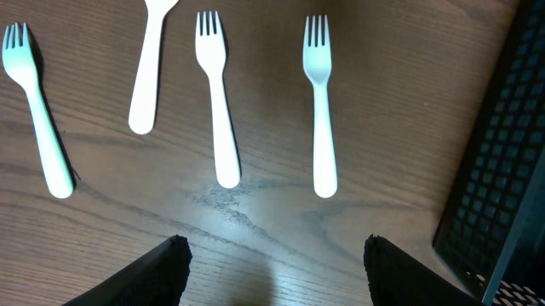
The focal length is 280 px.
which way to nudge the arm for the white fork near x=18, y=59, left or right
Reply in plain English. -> Relative to my fingers, the white fork near x=18, y=59 is on my left.
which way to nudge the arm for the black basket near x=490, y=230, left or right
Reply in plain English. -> Relative to my fingers, the black basket near x=490, y=230 is on my right.
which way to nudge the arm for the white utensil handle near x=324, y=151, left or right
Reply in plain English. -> Relative to my fingers, the white utensil handle near x=324, y=151 is on my right.
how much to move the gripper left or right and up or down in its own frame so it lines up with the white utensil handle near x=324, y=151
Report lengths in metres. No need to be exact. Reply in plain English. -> The in-plane displacement from the gripper axis to the white utensil handle near x=324, y=151 amounts to 0.05 m to the right and 0.04 m down.
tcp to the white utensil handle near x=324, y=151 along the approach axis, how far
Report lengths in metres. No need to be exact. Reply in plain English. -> The approach depth from the fingertips to the white utensil handle near x=324, y=151 is about 0.16 m.
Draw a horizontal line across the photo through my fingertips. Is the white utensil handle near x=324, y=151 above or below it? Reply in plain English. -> In the photo, the white utensil handle near x=324, y=151 is above the fingertips.
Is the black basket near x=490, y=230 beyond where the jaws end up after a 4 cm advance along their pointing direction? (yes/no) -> Yes
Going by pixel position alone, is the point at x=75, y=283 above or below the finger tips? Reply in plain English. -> The point at x=75, y=283 appears below the finger tips in the image.
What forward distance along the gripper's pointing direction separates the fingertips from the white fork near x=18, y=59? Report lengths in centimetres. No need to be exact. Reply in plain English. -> In the pointing direction, the distance still to close between the jaws and the white fork near x=18, y=59 is 18 cm.
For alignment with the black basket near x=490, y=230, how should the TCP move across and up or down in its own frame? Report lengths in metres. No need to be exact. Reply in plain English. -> The alignment correction needed for the black basket near x=490, y=230 in the tool frame is 0.16 m to the right and 0.07 m down.
